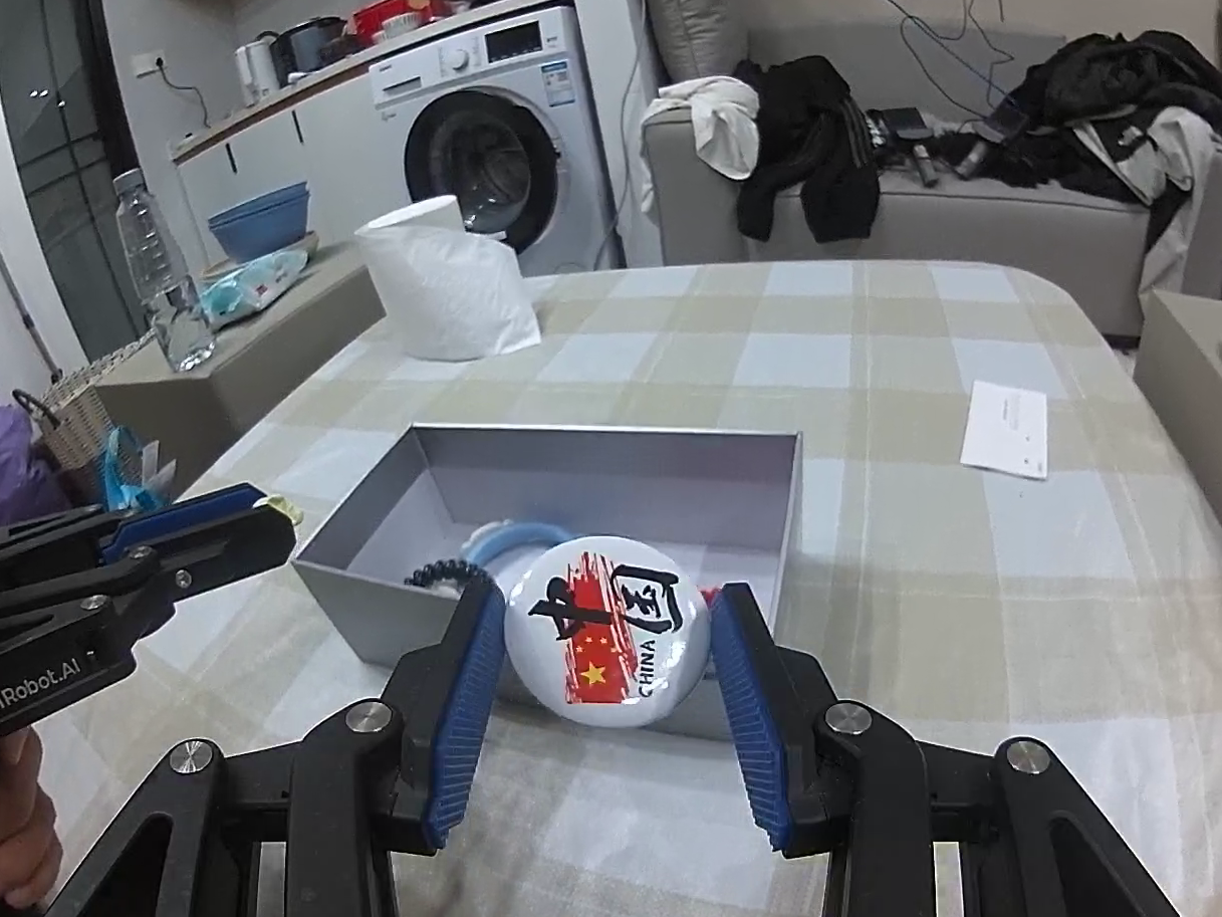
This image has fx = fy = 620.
If a finger tracing straight across the picture must touch the toilet roll before the white card seen at column 1003, row 440, does it start from the left or right?
1: left
2: right
-> 1
Of the white card seen at column 1003, row 440 and the toilet roll, is the toilet roll the one that isn't nearer the camera?
1: yes
2: no
-> 1
If this photo were rotated 180 degrees, which would then sit nearer the bottom edge, the white card seen at column 1003, row 440 or the toilet roll?
1: the white card
2: the toilet roll
-> 2
Of the white card seen at column 1003, row 440 or the toilet roll, which would a left-moving sweep hit last?
1: the white card
2: the toilet roll
-> 2
If the two objects were slid sideways until they lined up along the camera's line of sight, which would be blocked from view, the toilet roll or the white card seen at column 1003, row 440?
1: the white card
2: the toilet roll
-> 2
